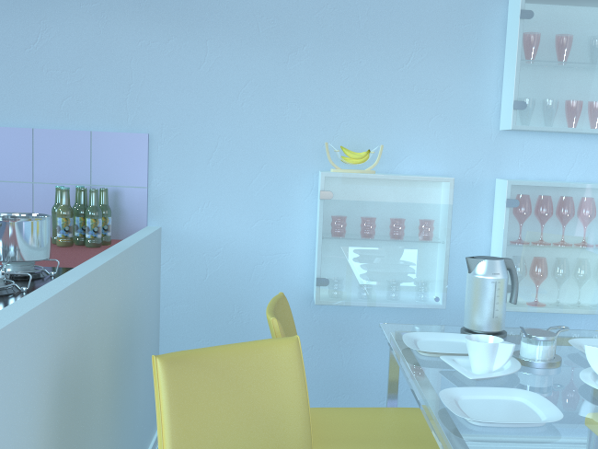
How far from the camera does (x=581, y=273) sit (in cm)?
277

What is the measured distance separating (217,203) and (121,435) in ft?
3.01

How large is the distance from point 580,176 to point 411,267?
2.34 ft

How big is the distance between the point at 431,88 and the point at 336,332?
930 mm

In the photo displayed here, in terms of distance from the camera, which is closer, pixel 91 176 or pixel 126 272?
pixel 126 272

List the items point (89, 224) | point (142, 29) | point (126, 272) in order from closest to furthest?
1. point (126, 272)
2. point (89, 224)
3. point (142, 29)

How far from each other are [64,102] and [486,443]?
6.51ft

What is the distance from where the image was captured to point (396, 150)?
288cm

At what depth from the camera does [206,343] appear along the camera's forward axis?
294 centimetres

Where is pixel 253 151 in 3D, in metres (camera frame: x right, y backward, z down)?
(-0.16, -2.87, -0.25)

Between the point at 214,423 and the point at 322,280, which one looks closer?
the point at 214,423

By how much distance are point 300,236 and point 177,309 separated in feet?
1.68

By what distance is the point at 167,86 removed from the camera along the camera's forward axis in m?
2.85

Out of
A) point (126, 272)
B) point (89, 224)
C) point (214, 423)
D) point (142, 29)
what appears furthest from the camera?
point (142, 29)

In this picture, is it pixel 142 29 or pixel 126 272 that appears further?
pixel 142 29

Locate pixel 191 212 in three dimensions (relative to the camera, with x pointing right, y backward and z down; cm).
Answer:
(-38, -289, -4)

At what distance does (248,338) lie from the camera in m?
2.94

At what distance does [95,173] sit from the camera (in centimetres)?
286

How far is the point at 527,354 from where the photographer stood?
1.99m

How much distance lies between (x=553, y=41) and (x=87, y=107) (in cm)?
159

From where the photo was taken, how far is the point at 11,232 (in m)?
1.97

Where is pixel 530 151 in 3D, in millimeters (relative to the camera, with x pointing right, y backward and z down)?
(824, -2883, -260)

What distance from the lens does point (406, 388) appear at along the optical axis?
296cm
